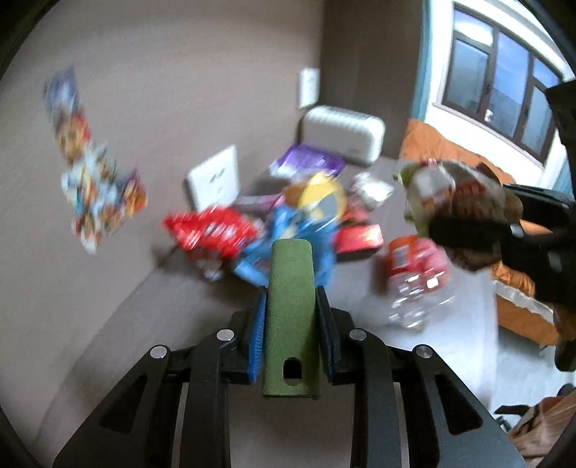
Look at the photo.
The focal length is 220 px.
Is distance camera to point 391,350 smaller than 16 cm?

yes

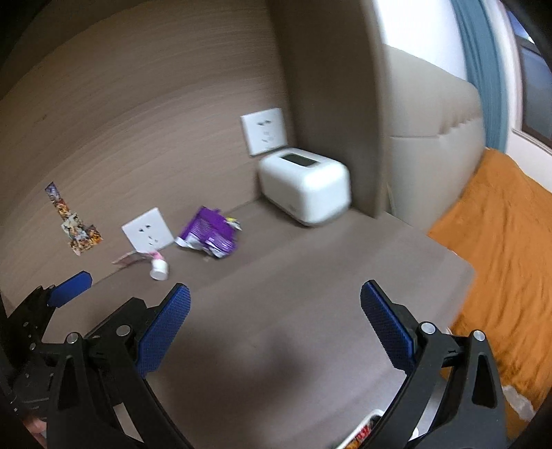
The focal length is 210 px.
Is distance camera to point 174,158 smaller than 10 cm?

no

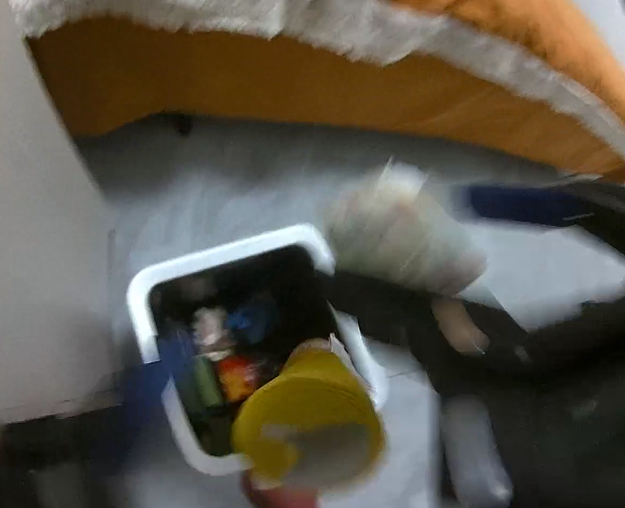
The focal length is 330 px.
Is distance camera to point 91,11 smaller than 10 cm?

no

